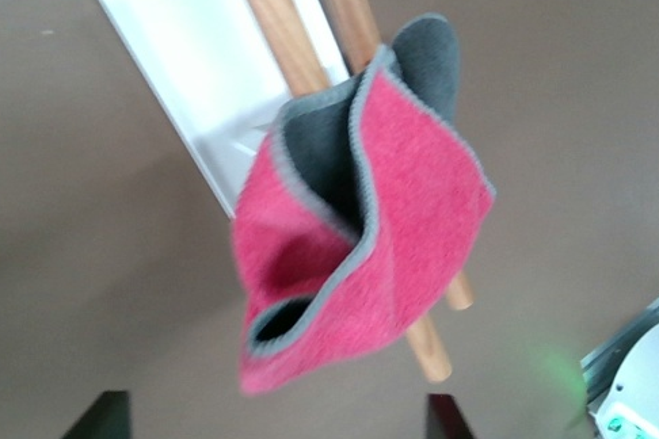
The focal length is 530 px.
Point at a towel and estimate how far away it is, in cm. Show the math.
Pixel: (366, 198)
Edges: (318, 92), (382, 347)
Apparent span = √((382 − 318)² + (347 − 92)²) = 263 px
Physical span ≈ 8.4 cm
Distance from the camera = focal length × physical span ÷ apparent span = 530 × 8.4 ÷ 263 = 16.9 cm
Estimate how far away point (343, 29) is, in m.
0.216
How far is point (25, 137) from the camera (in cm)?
26.1
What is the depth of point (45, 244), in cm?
28.0
